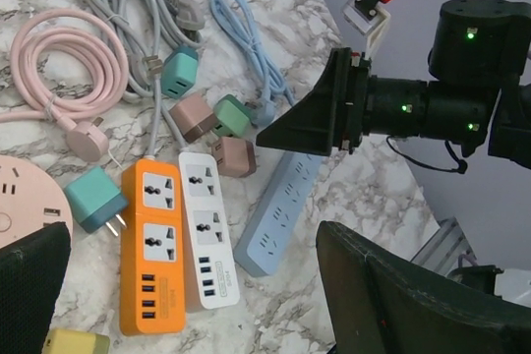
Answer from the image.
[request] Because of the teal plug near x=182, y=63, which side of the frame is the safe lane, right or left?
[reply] Right.
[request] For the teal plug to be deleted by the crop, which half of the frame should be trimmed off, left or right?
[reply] Left.
